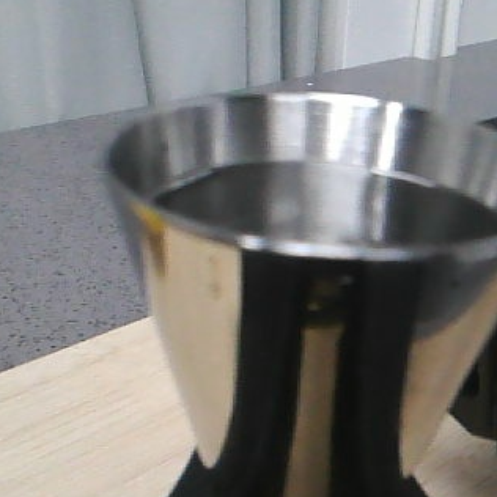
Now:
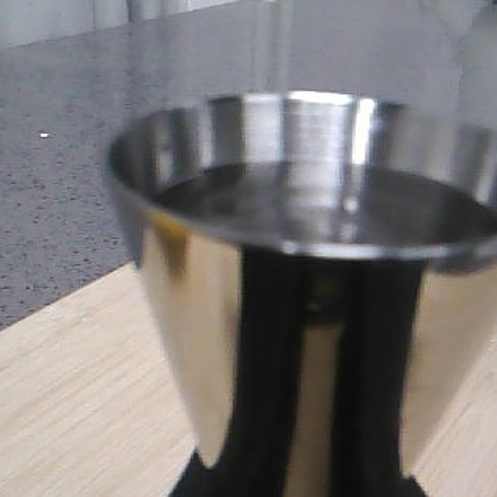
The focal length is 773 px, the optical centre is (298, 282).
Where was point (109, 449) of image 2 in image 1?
[73, 475]
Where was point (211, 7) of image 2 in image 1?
[366, 64]
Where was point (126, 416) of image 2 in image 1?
[101, 448]
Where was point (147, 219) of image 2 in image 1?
moved
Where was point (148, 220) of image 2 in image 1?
moved
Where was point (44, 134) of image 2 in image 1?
hidden
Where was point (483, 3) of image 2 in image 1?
out of view
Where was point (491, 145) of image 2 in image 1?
moved
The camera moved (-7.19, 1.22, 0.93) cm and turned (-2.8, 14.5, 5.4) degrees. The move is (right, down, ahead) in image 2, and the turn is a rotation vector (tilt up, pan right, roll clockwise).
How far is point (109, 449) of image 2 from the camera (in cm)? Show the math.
Match in image 1: (73, 475)
Lens distortion: small
With the camera's turn undone = (73, 475) rotated by (2.8, -14.5, -5.4) degrees = (-136, 487)
Parallax in x = -136 - 109 = -245 px
Pixels from centre = -136 - 298 = -434 px
Depth = (focal length · move right - pixels from centre · move ahead) / parallax = (773 · (-7.19) - (-434) · 0.93) / (-245) = (-5557.87 - (-403.62)) / (-245) = -5154.25 / (-245) = 21.0 cm
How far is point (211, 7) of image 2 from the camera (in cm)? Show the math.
Match in image 1: (366, 64)
Lens distortion: small
With the camera's turn undone = (366, 64) rotated by (2.8, -14.5, -5.4) degrees = (145, 23)
Parallax in x = 145 - 211 = -66 px
Pixels from centre = 145 - 298 = -153 px
Depth = (focal length · move right - pixels from centre · move ahead) / parallax = (773 · (-7.19) - (-153) · 0.93) / (-66) = (-5557.87 - (-142.29)) / (-66) = -5415.58 / (-66) = 82.1 cm
